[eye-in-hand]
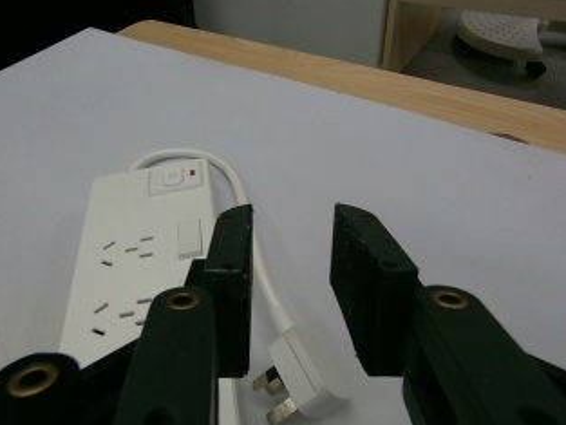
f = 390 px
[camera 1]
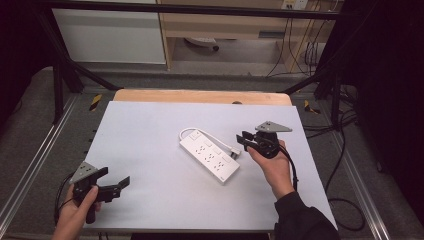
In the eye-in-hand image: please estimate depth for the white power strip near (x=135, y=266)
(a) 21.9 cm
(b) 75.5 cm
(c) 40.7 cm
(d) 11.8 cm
a
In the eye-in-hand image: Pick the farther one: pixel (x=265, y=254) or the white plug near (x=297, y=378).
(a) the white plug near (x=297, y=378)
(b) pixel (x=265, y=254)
b
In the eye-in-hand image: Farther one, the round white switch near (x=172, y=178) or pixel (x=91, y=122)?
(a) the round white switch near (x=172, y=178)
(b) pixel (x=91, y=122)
b
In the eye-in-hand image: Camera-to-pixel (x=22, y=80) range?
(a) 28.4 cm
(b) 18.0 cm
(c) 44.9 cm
c
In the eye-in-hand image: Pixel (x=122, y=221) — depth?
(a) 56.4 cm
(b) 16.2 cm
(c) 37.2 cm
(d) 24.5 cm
d
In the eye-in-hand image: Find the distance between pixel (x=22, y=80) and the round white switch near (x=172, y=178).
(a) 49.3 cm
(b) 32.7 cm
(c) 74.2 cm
b
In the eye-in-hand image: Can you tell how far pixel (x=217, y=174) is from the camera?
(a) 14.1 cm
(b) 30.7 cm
b
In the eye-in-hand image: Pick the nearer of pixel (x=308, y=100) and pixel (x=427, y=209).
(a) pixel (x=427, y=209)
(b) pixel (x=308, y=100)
a
